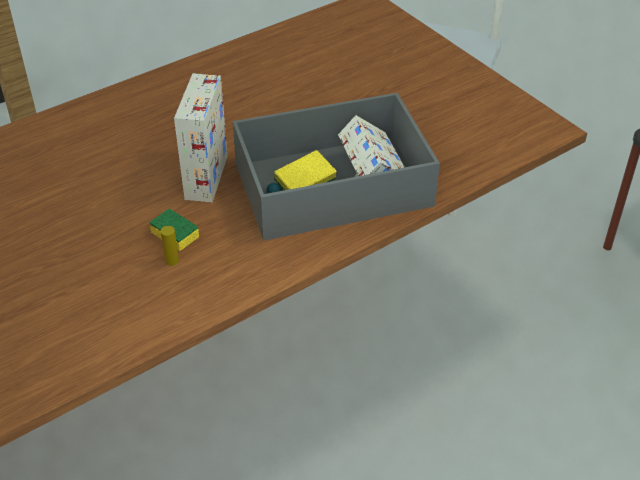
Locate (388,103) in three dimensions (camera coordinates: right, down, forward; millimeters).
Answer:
(155, -308, 2161)

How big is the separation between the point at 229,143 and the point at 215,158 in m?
0.168

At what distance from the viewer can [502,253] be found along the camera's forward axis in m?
3.079

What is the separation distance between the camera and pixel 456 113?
2.301 metres

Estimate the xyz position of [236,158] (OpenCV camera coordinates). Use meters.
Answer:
(-0.186, -0.182, 2.135)

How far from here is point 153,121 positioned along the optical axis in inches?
89.64

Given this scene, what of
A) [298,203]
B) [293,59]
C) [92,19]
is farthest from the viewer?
[92,19]

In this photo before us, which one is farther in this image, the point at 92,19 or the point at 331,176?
the point at 92,19

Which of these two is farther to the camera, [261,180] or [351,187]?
[261,180]

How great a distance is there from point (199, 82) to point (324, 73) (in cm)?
49.8

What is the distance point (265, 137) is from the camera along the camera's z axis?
6.978ft

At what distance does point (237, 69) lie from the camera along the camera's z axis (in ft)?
7.985

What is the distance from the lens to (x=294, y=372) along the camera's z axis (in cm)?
273.2

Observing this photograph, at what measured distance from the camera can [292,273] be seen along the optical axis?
6.291 feet

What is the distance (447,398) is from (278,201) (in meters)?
1.009

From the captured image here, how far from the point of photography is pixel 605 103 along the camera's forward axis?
3.664m

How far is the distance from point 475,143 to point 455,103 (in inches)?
6.26

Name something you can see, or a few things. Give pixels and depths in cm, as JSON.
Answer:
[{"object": "box", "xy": [201, 137], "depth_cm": 194.7}]
